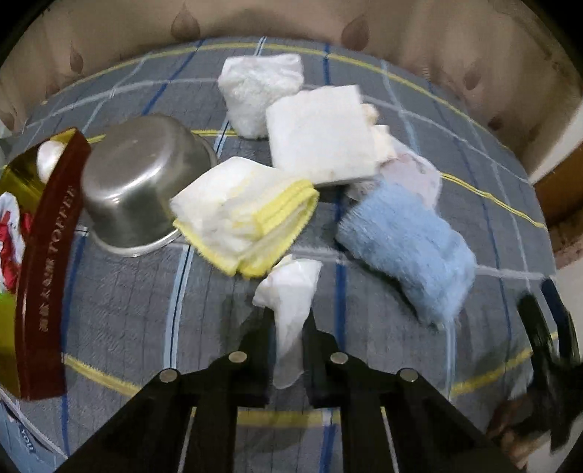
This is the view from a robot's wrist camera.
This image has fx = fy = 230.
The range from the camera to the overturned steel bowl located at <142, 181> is 11cm.
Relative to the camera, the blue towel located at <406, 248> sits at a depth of 13cm.
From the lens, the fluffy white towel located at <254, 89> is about 14cm away.
